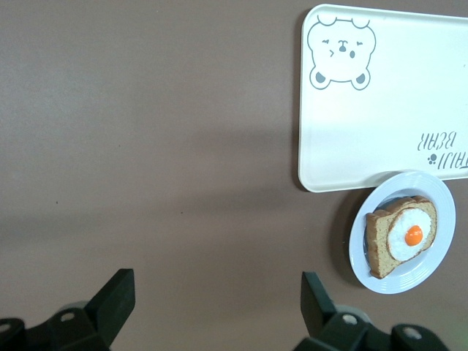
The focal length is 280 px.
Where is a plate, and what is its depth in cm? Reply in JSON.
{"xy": [414, 183], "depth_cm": 46.8}
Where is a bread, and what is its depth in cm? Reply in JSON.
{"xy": [381, 221], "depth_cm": 44.1}
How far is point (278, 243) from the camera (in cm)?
45.3
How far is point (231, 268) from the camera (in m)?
0.44
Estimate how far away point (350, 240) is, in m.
0.45
